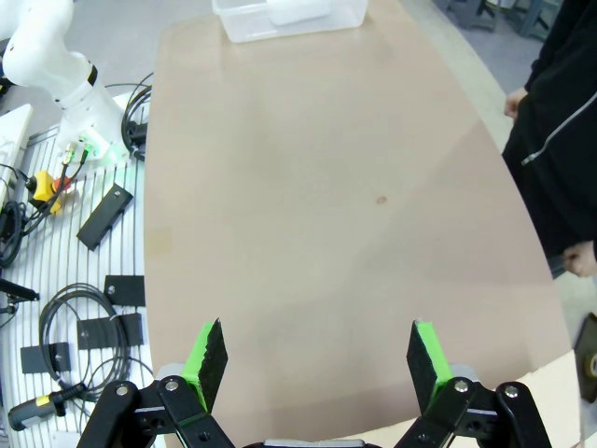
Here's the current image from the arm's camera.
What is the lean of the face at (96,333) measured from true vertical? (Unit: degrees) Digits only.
85
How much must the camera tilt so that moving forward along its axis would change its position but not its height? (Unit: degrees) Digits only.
66
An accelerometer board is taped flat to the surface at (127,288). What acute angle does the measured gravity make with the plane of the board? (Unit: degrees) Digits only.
85
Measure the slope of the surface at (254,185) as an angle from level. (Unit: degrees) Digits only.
0
